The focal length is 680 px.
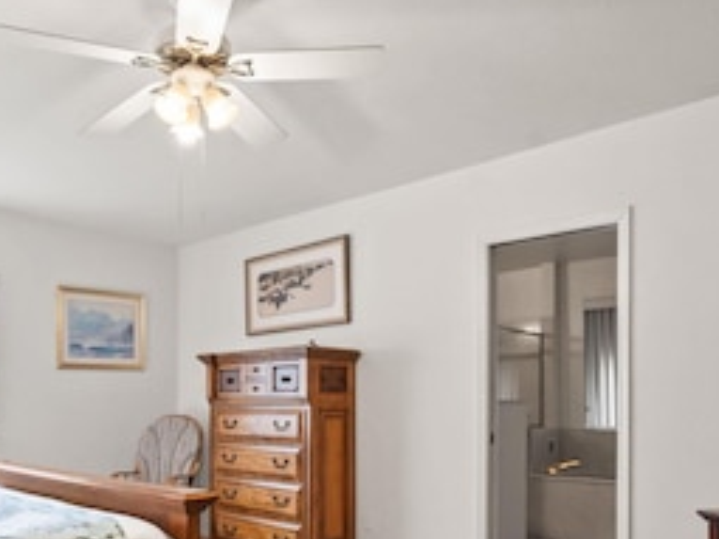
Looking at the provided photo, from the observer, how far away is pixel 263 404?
4392mm

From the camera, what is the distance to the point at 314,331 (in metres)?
4.82

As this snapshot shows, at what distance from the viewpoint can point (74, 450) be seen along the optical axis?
4869 mm

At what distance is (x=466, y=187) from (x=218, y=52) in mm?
2181

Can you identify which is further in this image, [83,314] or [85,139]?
[83,314]

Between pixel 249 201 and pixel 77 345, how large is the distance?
5.85 ft

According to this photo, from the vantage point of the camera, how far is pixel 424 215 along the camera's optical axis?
4351 millimetres

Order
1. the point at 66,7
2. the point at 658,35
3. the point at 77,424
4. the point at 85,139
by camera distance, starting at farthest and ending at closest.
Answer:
the point at 77,424
the point at 85,139
the point at 658,35
the point at 66,7

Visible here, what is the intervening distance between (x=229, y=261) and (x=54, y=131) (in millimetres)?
2220

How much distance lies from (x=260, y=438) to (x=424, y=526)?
47.0 inches

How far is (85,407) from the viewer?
5.00m

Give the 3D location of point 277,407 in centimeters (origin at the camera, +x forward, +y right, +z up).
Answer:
(431, -55, -91)

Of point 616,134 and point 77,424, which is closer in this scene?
point 616,134

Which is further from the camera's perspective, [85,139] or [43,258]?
[43,258]

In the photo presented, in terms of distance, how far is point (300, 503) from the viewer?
408 centimetres

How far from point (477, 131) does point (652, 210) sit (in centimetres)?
90

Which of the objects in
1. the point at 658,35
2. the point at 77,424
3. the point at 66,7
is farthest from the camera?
the point at 77,424

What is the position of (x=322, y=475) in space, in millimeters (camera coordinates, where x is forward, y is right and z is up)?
(4154, -252, -1313)

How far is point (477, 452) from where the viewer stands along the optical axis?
12.7 feet

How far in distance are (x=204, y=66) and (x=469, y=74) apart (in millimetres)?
1198

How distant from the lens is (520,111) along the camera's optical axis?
3438 millimetres

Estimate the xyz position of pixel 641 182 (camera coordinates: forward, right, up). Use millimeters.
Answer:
(3534, 1285, 362)

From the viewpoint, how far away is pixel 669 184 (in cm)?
345
